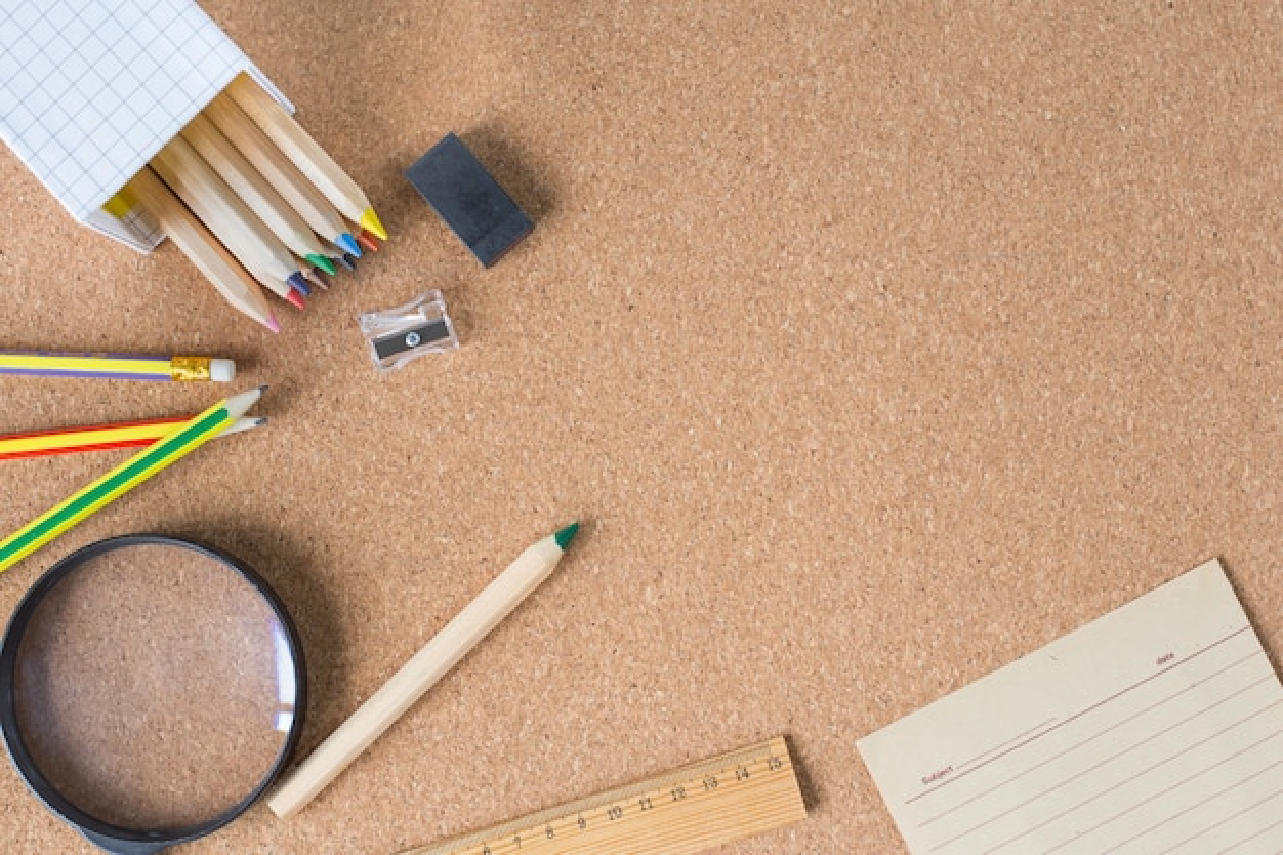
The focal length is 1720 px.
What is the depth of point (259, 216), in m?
0.489
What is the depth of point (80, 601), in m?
0.508
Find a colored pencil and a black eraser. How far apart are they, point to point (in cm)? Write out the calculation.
Colored pencil: at (419, 675), depth ~ 50.9 cm
Black eraser: at (470, 199), depth ~ 51.5 cm
Gap across the image ~ 14.3 cm
Depth gap = 51.5 - 50.9 = 0.6 cm
Distance = sqrt(gap across the image**2 + depth gap**2) = sqrt(14.3**2 + 0.6**2) = 14.3 cm
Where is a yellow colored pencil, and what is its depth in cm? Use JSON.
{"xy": [306, 152], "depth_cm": 48.1}
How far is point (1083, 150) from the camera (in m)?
0.535
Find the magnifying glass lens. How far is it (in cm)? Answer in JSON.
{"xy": [154, 687], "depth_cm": 50.9}
